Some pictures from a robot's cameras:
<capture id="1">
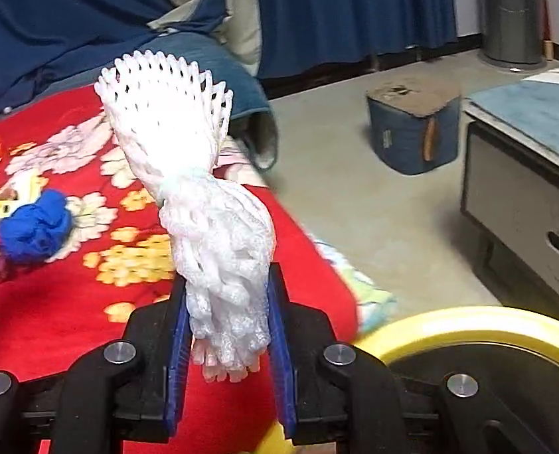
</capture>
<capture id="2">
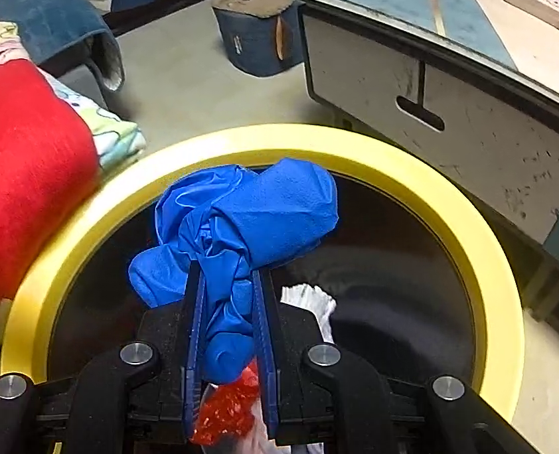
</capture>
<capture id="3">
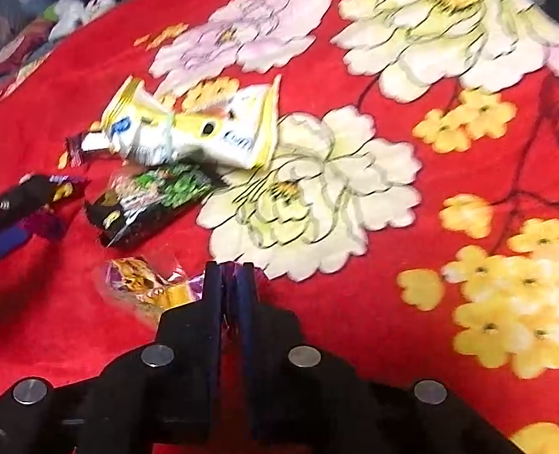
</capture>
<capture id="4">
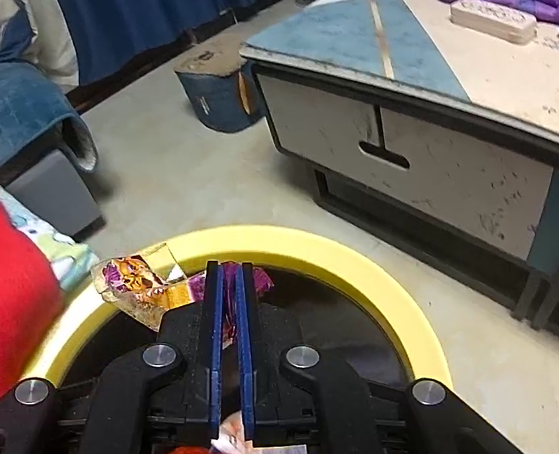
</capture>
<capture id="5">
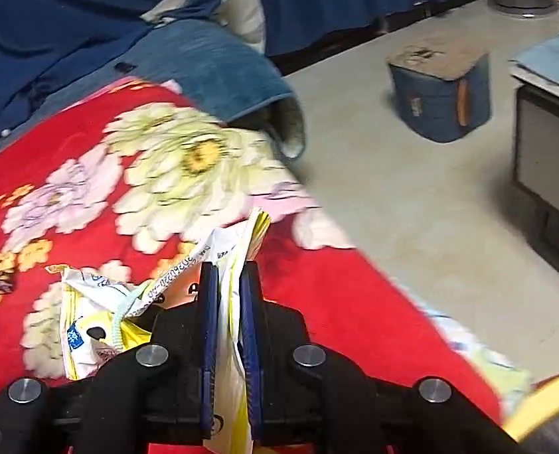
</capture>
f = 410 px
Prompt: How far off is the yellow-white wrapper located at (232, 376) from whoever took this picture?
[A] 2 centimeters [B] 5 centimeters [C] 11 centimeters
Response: [C]

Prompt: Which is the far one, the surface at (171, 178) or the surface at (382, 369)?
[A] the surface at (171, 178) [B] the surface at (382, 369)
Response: [A]

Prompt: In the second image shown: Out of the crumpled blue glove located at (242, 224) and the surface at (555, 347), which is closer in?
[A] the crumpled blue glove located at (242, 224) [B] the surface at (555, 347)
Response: [A]

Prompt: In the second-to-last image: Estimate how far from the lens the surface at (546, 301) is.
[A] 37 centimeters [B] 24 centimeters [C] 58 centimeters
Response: [C]

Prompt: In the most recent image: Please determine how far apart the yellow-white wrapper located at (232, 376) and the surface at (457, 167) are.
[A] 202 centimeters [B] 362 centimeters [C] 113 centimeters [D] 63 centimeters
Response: [C]

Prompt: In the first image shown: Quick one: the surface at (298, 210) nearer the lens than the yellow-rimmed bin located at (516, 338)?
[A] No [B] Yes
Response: [A]

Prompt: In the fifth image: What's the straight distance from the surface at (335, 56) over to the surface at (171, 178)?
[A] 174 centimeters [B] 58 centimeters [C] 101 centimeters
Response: [A]

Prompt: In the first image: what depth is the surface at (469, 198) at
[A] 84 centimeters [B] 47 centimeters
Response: [A]

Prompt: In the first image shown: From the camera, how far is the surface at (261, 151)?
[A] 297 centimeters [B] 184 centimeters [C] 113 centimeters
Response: [C]

